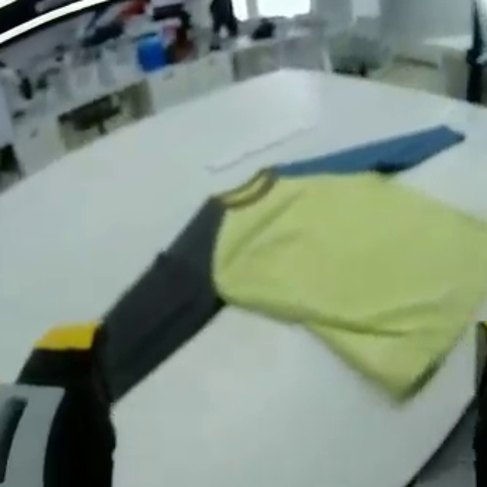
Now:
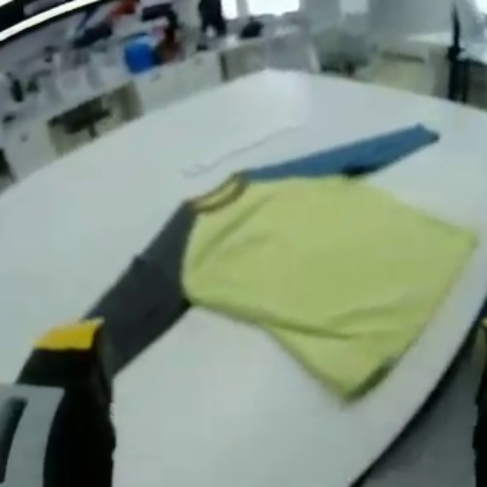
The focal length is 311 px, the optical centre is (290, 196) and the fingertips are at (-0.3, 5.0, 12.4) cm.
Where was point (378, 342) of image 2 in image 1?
[428, 339]
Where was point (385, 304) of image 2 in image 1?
[430, 301]
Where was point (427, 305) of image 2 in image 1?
[470, 302]
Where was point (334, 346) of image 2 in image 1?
[385, 343]
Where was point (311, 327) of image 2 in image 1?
[359, 325]
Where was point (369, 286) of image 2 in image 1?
[412, 283]
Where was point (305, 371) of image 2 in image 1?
[353, 369]
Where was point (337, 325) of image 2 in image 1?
[383, 323]
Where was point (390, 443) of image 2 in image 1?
[441, 443]
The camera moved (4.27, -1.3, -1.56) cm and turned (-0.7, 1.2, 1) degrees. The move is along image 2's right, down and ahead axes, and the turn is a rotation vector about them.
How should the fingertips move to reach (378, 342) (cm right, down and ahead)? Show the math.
Same point in image 1: (428, 339)
Lens distortion: too large to triangulate
Depth ≈ 29.3 cm
Right of the camera ≈ 9.4 cm
Down from the camera ≈ 15.4 cm
From the fingertips = (right, down, depth) - fingertips = (9.4, 15.4, 29.3) - (-0.3, 5.0, 12.4) = (9.7, 10.4, 16.9) cm
Is that point where the fingertips would close? no
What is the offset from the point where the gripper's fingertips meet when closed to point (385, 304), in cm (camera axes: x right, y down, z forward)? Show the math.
Same point in image 1: (430, 301)
Lens distortion: too large to triangulate
Depth ≈ 33.3 cm
Right of the camera ≈ 11.1 cm
Down from the camera ≈ 12.5 cm
From the fingertips = (right, down, depth) - fingertips = (11.1, 12.5, 33.3) - (-0.3, 5.0, 12.4) = (11.4, 7.5, 20.9) cm
Is that point where the fingertips would close? no
